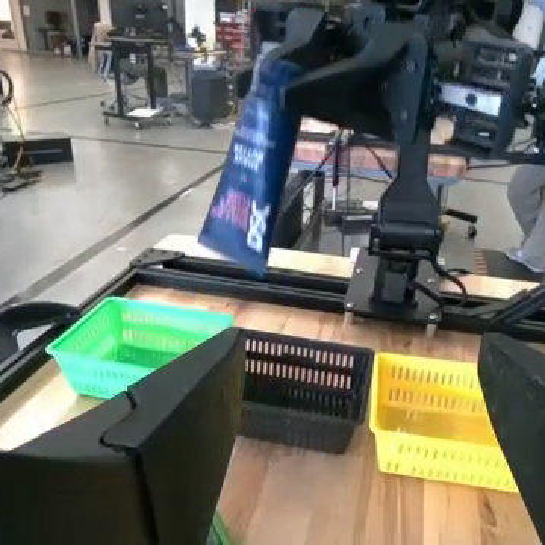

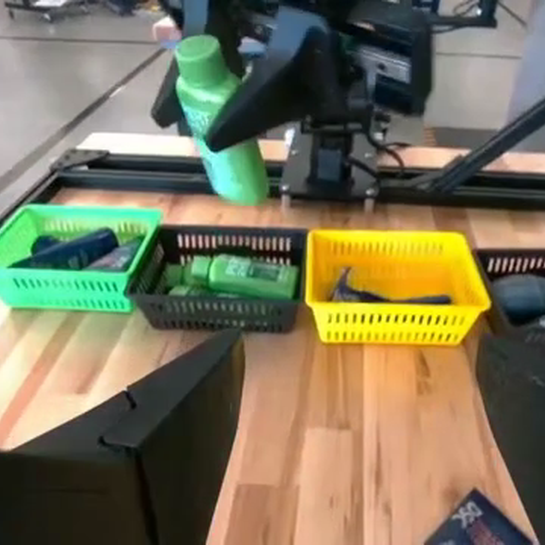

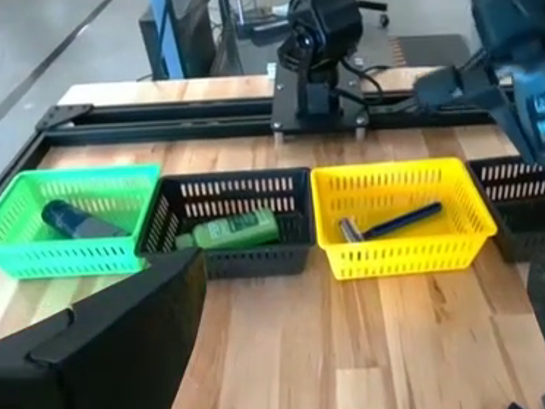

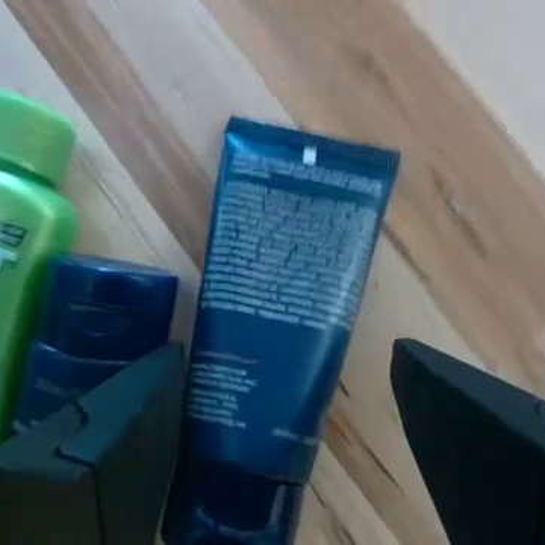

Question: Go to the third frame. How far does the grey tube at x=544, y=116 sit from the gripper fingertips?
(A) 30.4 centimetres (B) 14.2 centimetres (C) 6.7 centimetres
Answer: (A) 30.4 centimetres

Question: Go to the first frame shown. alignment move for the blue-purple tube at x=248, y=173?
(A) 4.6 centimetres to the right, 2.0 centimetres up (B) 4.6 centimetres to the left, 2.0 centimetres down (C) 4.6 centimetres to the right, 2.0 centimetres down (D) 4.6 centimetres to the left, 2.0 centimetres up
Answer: (D) 4.6 centimetres to the left, 2.0 centimetres up

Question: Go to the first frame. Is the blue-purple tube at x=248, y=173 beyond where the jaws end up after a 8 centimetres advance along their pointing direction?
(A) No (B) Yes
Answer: (B) Yes

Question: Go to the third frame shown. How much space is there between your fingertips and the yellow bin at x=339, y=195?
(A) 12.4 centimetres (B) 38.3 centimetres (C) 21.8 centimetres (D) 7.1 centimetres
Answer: (B) 38.3 centimetres

